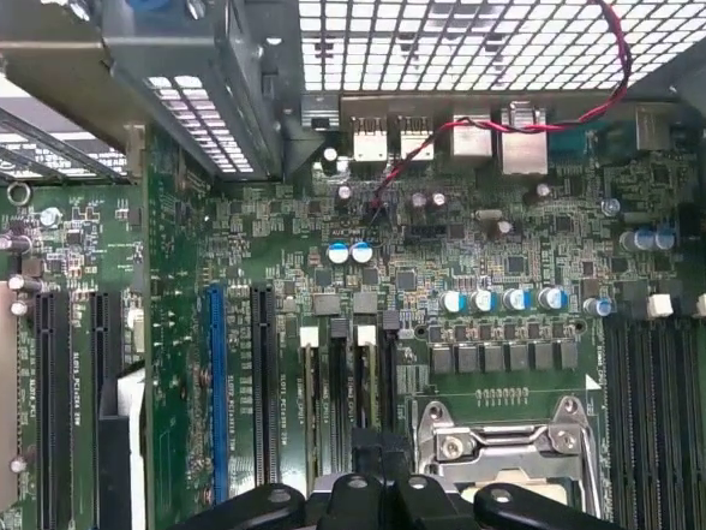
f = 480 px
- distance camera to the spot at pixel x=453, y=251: 196 millimeters
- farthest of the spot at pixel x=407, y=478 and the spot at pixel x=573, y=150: the spot at pixel x=573, y=150
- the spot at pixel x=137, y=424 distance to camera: 119 millimeters
